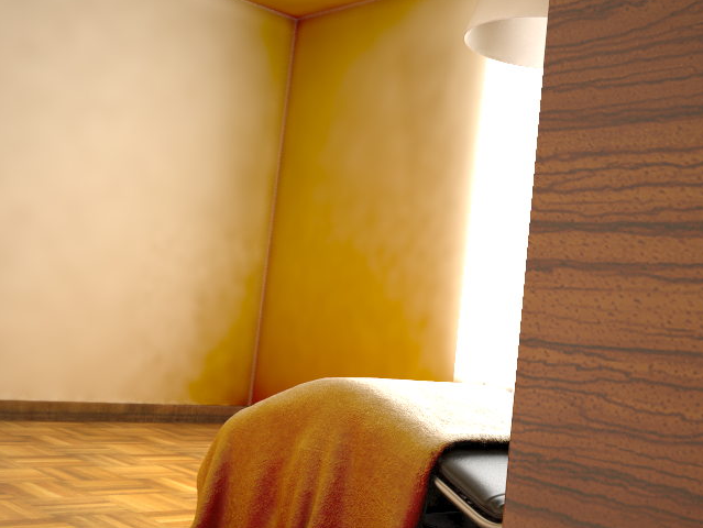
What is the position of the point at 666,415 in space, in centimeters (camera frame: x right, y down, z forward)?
(7, 3, 21)

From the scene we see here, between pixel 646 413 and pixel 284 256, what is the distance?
219 inches

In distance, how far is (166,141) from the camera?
542cm

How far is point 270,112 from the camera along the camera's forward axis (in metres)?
5.87

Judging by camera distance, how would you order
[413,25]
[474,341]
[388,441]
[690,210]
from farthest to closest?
[413,25] → [474,341] → [388,441] → [690,210]

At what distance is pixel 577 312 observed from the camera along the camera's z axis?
9.2 inches

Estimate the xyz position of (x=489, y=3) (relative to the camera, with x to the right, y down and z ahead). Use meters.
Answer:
(0.34, -0.65, 2.38)

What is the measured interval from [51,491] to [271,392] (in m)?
2.48

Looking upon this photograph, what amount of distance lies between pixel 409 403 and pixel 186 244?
3462 millimetres

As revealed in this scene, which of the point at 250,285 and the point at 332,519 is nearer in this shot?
the point at 332,519

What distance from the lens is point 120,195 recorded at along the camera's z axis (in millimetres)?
5251

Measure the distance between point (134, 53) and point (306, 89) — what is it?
1.05 metres

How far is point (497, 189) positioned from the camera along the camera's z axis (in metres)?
4.46

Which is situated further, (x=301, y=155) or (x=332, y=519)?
(x=301, y=155)

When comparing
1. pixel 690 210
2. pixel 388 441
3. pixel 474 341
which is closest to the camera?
pixel 690 210

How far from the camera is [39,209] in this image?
4.96 metres

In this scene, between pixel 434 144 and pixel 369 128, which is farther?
pixel 369 128

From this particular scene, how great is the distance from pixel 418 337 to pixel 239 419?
2.35m

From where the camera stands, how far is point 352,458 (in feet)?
7.32

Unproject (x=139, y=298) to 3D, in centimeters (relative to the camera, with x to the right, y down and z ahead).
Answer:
(-115, 18, 534)

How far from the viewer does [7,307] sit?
4.88 metres

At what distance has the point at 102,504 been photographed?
3.14m

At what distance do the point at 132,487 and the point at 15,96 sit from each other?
7.61 ft
